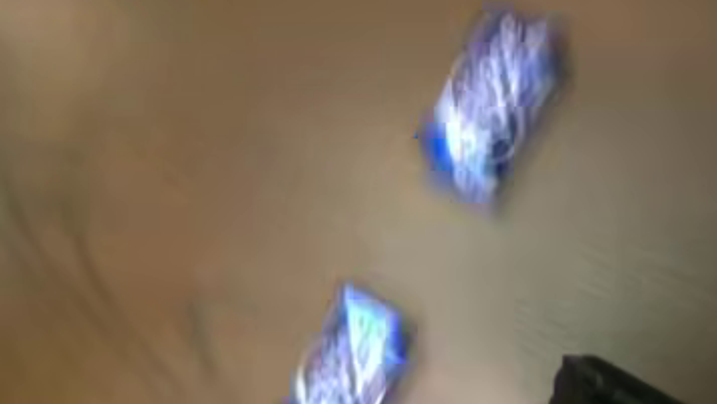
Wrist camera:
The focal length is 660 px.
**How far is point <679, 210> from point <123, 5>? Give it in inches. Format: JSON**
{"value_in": 13.4}

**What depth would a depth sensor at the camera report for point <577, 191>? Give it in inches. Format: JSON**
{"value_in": 12.2}

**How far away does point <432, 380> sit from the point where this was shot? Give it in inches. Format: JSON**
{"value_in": 12.5}

